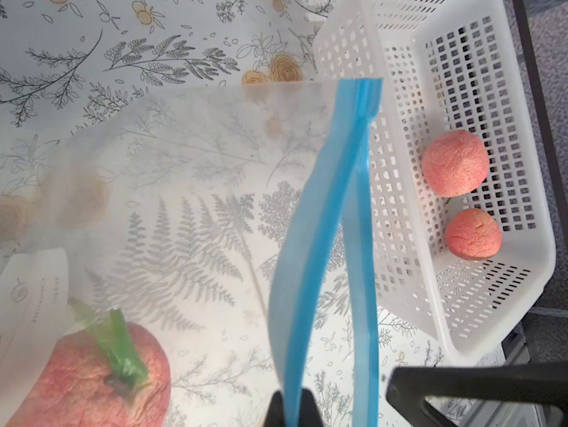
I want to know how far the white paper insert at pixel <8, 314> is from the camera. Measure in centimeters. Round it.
Approximately 22 cm
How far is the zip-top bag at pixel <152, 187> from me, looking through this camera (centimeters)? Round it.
Approximately 28 cm
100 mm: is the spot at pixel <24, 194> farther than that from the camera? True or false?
True
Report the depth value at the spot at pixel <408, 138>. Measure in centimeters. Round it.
Approximately 47 cm
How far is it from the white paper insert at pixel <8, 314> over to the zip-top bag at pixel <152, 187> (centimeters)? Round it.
Approximately 11 cm
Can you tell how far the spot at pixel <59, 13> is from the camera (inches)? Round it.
Approximately 10 in
